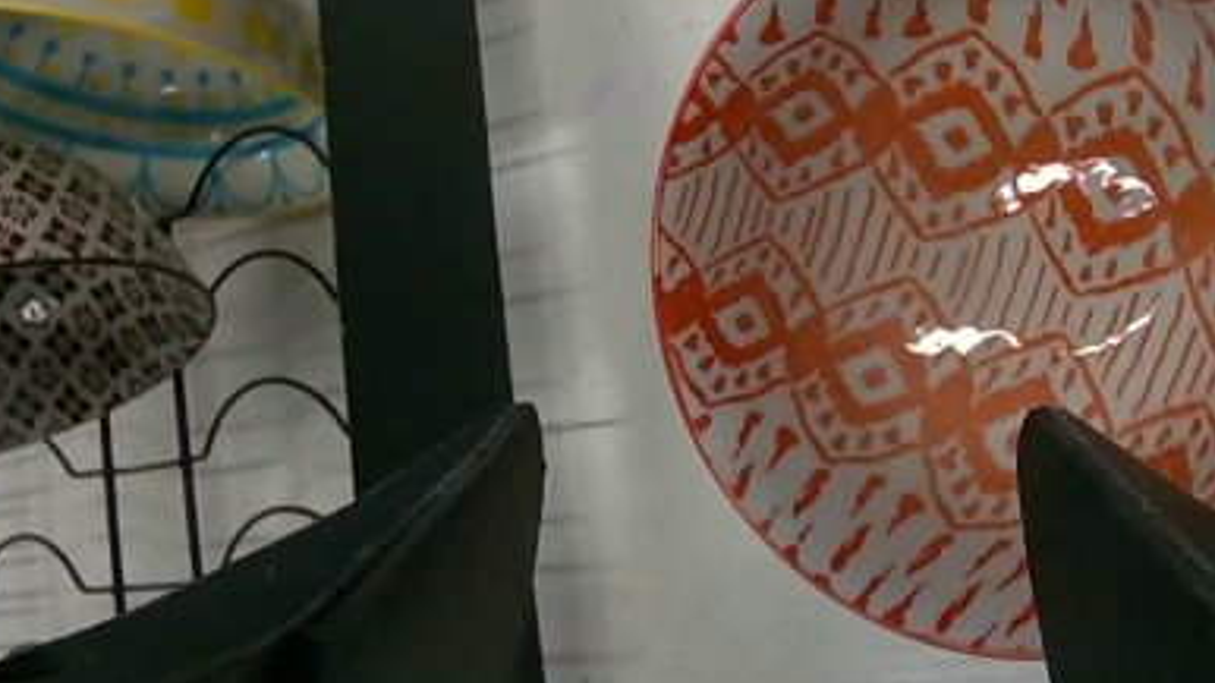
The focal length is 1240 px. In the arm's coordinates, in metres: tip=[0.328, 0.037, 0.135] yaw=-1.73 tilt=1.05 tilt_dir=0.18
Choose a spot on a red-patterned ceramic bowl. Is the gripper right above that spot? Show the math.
Red-patterned ceramic bowl: at (1005, 155)
Spot straight below the gripper: (1077, 415)
Gap right in the image ≈ -0.001 m
Gap up in the image ≈ 0.048 m
Image right, in the arm's axes = (cos(yaw), sin(yaw)) = (cos(-1.73), sin(-1.73)) = (-0.159, -0.987)
Image up, in the arm's axes = (-sin(yaw), cos(yaw)) = (0.987, -0.159)
Move = gap right × image right + gap up × image up = -0.001 × (-0.159, -0.987) + 0.048 × (0.987, -0.159) = (0.048, -0.007) m
New position = tip + move = (0.328, 0.037) + (0.048, -0.007) = (0.376, 0.030) m
Length of the move = √(0.048² + (-0.007)²) = 0.049 m
Lined up (within 0.02 m)? 0.049 ≥ 0.02, so no
